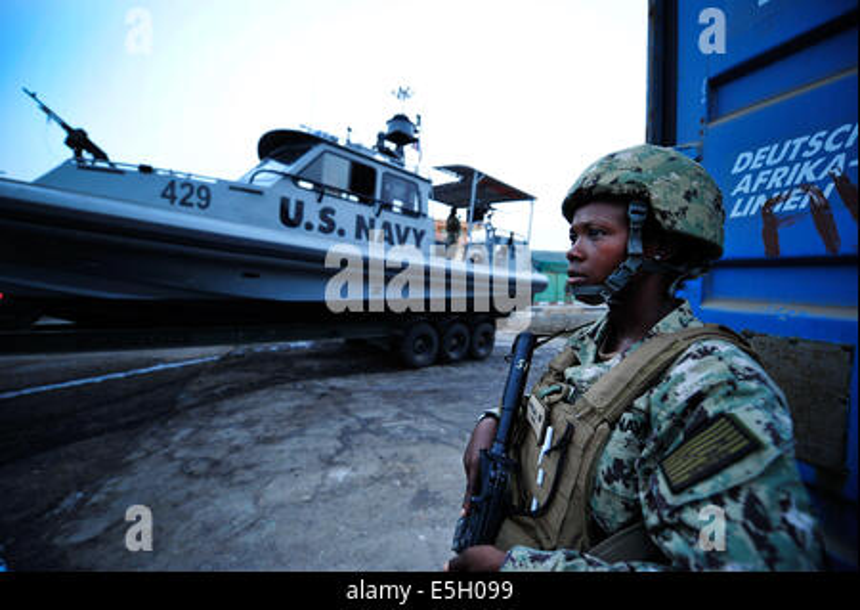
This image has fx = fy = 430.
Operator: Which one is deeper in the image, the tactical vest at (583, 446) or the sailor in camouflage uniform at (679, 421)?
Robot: the tactical vest
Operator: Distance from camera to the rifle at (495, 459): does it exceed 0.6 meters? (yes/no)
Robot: yes
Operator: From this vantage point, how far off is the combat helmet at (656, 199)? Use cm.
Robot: 85.9 centimeters
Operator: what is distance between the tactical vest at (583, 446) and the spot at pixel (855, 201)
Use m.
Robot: 0.656 meters
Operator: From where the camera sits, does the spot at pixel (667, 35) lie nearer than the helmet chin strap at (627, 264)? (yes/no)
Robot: no
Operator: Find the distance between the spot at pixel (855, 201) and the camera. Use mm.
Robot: 770 millimeters
